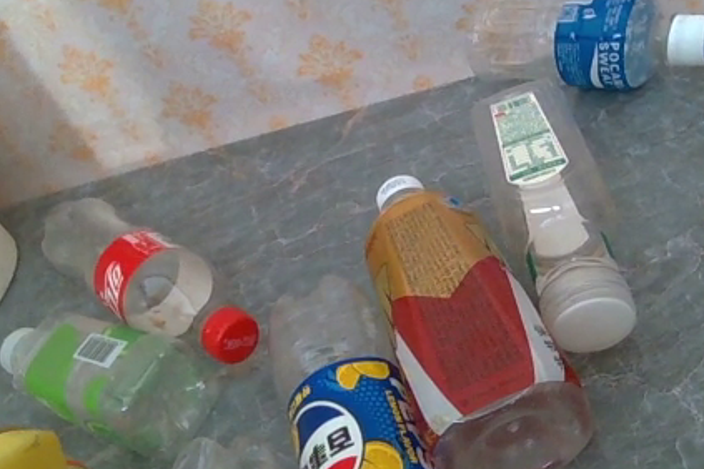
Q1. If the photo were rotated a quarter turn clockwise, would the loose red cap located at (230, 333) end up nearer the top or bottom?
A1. top

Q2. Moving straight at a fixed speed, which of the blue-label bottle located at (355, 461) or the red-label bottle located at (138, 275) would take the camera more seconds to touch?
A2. the red-label bottle

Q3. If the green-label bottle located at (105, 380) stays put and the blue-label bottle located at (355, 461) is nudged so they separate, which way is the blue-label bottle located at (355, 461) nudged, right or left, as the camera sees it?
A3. right

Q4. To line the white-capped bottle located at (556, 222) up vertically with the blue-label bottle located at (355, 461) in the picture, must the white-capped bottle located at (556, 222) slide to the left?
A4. yes

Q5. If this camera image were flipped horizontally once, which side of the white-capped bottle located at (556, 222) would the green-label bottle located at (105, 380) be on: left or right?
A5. right

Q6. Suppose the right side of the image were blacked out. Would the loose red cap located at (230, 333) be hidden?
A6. no

